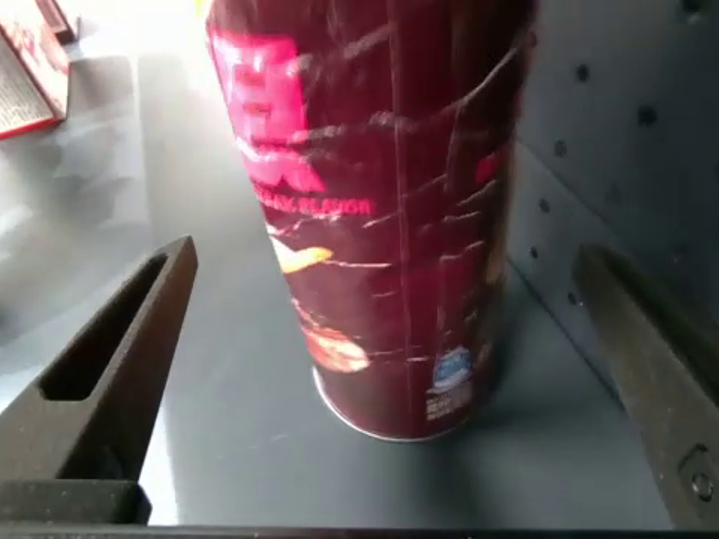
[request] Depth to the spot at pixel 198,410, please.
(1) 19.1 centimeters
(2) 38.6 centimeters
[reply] 1
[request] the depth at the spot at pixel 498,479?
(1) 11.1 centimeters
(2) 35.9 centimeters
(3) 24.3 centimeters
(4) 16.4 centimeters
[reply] 4
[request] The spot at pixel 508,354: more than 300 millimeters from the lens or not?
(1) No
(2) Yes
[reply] 1
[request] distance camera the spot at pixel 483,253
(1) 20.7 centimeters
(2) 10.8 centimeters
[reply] 2
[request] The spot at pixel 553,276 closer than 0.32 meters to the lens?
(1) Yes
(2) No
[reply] 1
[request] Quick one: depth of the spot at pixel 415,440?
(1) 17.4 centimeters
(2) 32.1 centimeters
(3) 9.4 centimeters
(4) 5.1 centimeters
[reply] 1
